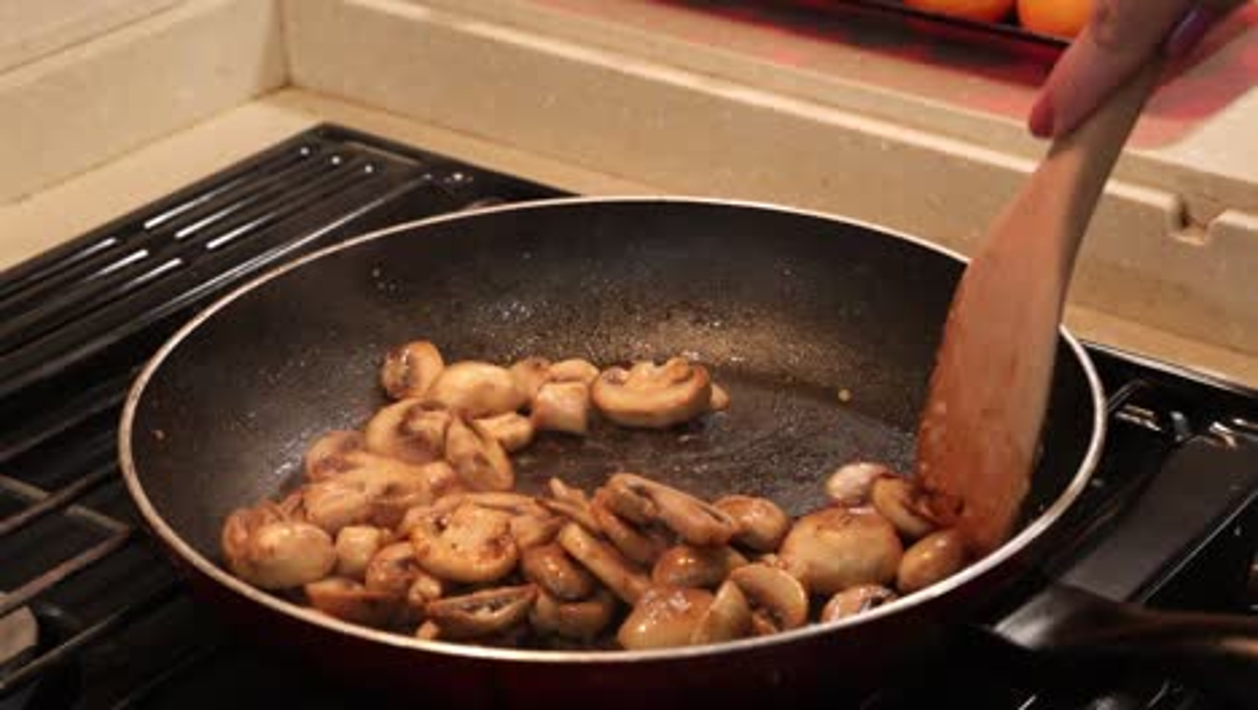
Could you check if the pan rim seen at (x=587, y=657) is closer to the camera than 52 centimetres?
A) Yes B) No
B
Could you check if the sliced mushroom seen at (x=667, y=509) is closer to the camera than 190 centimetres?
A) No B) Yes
B
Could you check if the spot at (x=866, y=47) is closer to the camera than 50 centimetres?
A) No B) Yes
A
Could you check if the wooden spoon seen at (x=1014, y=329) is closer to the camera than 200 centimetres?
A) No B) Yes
B
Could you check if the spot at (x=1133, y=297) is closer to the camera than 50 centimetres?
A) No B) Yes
A
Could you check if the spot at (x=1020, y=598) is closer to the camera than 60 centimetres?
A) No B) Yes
A
